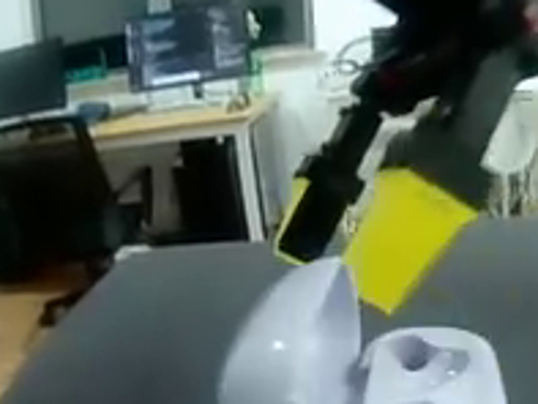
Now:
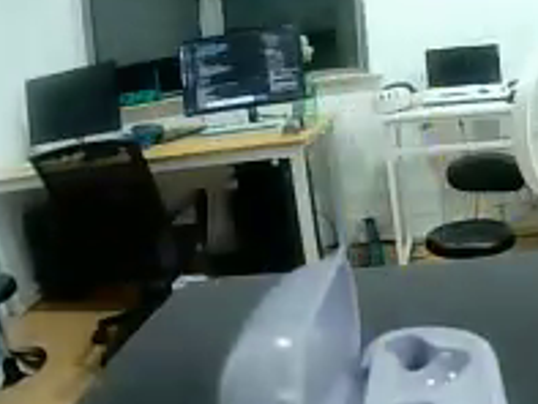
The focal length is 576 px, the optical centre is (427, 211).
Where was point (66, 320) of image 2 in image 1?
[13, 303]
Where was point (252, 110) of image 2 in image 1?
[198, 87]
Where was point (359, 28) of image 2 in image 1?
[306, 6]
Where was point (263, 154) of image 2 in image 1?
[208, 131]
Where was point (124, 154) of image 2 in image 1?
[69, 132]
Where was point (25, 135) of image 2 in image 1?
out of view
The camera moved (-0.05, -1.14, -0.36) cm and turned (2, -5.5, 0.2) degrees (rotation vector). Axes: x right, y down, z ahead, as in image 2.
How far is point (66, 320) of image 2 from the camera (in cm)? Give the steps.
Same point in image 1: (13, 303)
Lens distortion: too large to triangulate
Depth ≈ 225.5 cm
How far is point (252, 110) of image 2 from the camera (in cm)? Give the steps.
Same point in image 1: (198, 87)
Lens distortion: too large to triangulate
Depth ≈ 245.1 cm
